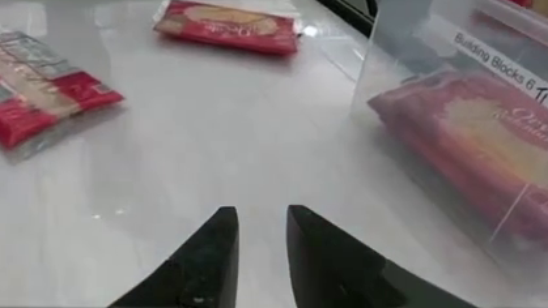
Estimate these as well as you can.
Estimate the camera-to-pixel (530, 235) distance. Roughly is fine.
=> 29cm
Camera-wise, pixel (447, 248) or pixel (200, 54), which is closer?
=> pixel (447, 248)
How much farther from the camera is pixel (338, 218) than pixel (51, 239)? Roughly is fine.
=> 7cm
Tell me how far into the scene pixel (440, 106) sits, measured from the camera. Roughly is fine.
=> 33cm
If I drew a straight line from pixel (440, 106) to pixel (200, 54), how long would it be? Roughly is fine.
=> 24cm
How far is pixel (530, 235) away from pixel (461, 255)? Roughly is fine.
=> 4cm
